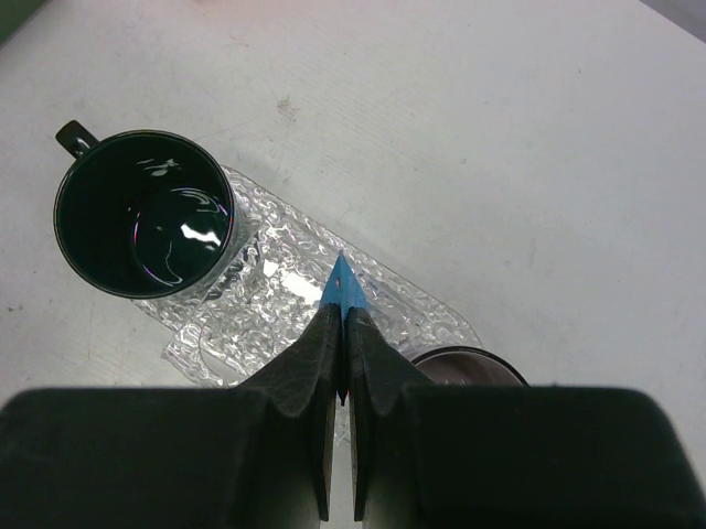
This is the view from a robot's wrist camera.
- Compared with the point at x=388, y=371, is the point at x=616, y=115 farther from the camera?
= yes
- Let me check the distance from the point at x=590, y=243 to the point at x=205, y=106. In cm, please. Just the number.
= 31
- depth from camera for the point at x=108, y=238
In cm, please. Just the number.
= 25
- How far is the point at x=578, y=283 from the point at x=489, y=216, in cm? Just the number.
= 9
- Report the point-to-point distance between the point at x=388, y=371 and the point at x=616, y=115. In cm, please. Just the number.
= 37
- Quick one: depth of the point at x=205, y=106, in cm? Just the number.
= 32
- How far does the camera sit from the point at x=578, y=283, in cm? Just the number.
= 33
